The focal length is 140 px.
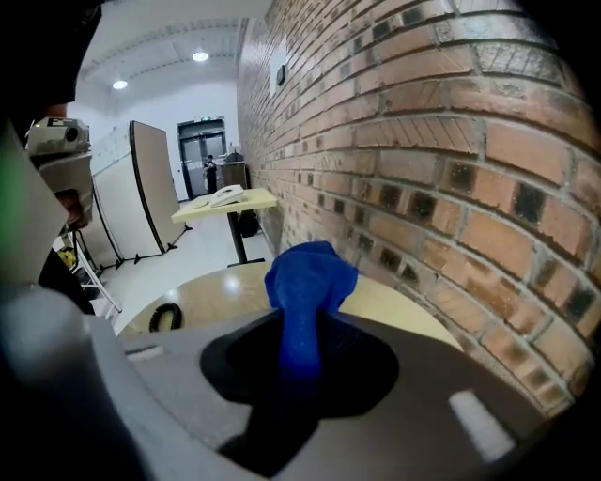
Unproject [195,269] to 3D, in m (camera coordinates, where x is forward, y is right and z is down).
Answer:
(1.346, -1.176, 0.326)

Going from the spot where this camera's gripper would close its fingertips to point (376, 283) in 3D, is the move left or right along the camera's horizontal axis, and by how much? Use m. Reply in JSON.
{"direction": "right", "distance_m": 0.165}

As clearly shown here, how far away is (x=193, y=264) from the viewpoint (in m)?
1.41

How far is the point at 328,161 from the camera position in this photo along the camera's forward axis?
38.4cm

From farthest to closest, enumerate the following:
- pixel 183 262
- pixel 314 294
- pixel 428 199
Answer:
pixel 183 262, pixel 428 199, pixel 314 294

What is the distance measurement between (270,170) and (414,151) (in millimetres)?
976

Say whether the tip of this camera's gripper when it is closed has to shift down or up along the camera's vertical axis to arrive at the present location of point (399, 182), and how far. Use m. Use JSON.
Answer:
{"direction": "up", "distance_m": 0.156}

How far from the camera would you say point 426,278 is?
0.654 feet

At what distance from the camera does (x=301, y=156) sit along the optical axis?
20.39 inches

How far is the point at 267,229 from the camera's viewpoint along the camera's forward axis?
1.65m

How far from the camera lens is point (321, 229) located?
1.679 feet

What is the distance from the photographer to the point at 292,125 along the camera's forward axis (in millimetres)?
524

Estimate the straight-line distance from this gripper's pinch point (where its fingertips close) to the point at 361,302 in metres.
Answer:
0.18

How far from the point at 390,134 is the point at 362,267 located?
308 millimetres

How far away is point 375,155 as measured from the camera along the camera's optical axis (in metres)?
0.24

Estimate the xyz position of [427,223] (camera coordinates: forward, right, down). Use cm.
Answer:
(18.5, 20.5, -2.7)

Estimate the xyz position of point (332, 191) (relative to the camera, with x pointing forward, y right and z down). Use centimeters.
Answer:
(40.1, 9.2, -14.4)

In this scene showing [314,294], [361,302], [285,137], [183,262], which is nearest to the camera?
[314,294]

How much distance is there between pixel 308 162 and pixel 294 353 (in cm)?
54.5

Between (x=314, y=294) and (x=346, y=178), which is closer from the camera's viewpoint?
(x=314, y=294)

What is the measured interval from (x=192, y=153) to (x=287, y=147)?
5304 mm

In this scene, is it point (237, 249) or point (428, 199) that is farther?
point (237, 249)

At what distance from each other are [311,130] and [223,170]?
2.26 meters

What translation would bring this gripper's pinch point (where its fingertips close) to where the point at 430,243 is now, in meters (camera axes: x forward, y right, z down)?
(0.080, 0.219, -0.046)

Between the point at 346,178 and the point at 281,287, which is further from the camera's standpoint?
the point at 346,178

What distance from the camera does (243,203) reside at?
0.77 meters

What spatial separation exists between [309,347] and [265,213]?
1585mm
